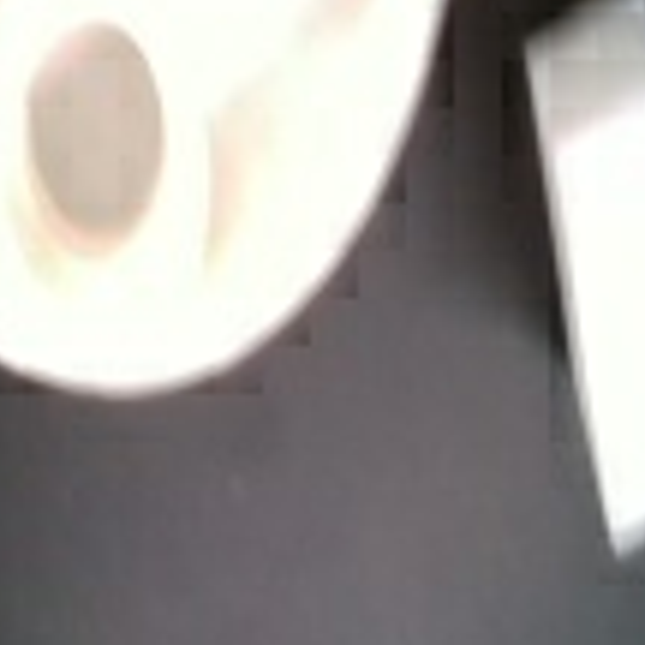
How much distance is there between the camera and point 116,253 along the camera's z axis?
15.1 centimetres

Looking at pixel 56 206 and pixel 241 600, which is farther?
pixel 241 600

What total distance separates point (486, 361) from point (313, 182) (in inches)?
1.89

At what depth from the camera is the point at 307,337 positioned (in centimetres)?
17.2

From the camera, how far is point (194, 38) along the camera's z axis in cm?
15.4

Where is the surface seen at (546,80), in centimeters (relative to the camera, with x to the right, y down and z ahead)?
(3.8, -2.3, 16.2)

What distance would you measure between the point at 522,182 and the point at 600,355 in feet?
0.114

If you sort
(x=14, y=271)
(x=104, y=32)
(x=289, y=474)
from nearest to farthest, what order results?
(x=14, y=271) → (x=104, y=32) → (x=289, y=474)

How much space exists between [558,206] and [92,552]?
8.9cm

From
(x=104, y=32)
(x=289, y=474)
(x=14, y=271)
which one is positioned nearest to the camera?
(x=14, y=271)

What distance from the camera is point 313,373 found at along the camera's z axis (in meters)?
0.173

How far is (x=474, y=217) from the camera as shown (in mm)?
173

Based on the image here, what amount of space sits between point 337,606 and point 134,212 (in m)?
0.060

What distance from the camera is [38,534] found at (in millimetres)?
170

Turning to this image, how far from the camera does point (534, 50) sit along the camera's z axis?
17.0 cm

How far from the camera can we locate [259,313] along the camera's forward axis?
0.457ft

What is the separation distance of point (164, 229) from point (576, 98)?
2.61 inches

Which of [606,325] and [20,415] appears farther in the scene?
[20,415]

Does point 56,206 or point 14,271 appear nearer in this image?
point 14,271

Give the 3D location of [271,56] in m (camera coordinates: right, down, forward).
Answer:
(-0.008, -0.025, 0.154)

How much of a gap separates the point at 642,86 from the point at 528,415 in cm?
4.8

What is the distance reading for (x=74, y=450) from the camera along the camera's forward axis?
0.553 ft

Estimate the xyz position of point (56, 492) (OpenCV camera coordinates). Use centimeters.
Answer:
(-4.8, 1.7, 16.9)
